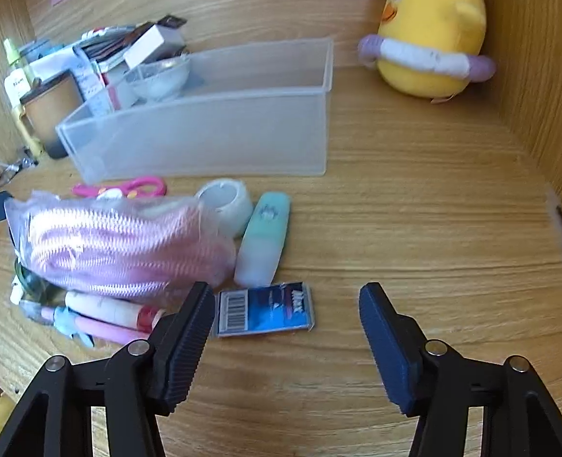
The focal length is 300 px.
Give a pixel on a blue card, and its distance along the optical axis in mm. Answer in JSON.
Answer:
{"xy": [264, 309], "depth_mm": 151}

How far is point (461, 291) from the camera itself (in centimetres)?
14.4

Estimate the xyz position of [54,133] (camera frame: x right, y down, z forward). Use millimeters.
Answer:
(-321, -129, 320)

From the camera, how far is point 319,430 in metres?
0.110

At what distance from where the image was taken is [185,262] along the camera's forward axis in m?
0.133

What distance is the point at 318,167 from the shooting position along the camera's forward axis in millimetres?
225

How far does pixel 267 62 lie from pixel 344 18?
162 millimetres

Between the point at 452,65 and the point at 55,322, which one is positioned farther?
the point at 452,65

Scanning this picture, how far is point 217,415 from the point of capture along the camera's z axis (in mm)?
120

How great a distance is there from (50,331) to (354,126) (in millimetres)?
319

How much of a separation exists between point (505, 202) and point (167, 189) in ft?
0.915

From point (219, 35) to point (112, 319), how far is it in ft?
1.409

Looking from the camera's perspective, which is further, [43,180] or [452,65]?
[43,180]

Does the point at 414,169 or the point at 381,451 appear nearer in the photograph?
the point at 381,451

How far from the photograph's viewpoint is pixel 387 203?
200 mm

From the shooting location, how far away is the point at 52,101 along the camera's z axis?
292mm

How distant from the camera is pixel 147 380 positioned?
2.65 inches

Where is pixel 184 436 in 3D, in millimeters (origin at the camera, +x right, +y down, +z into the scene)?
(-46, 100, 113)
